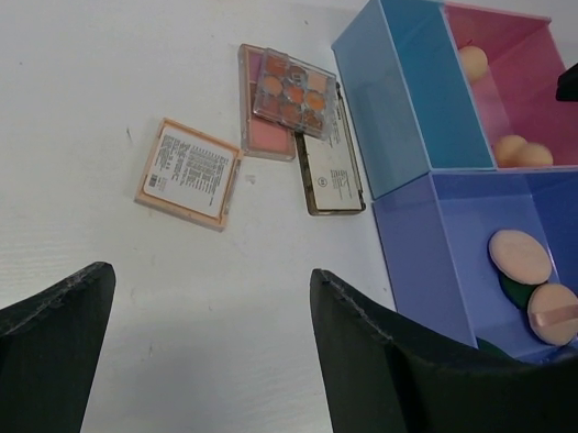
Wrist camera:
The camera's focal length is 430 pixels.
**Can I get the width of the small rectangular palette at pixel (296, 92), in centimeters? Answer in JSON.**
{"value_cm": 7.3}

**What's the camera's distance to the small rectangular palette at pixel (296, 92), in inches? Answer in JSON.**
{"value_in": 14.7}

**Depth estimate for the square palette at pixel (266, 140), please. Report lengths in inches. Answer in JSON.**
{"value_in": 14.2}

